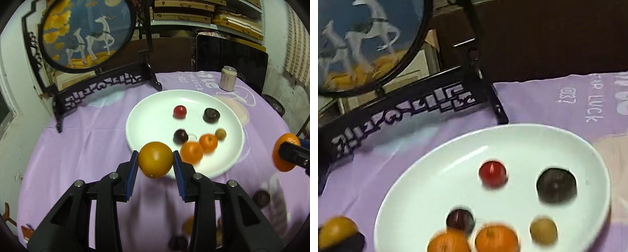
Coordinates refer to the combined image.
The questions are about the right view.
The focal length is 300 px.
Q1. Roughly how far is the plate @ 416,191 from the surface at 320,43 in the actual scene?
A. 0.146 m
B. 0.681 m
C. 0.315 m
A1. C

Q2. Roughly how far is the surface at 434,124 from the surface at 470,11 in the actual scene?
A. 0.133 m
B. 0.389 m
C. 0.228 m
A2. C

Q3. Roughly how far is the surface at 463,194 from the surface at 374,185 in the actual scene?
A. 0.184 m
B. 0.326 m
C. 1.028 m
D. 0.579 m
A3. A

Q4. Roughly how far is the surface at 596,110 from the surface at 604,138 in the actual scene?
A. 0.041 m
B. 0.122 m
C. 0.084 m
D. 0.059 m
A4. C

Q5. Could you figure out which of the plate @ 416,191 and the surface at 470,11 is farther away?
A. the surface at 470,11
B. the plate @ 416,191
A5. A

